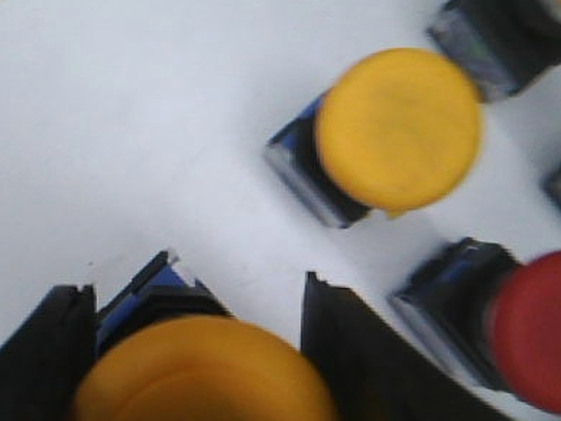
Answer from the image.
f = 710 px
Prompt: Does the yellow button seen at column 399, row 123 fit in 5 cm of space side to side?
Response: Yes

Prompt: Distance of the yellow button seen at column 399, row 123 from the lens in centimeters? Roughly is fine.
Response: 16

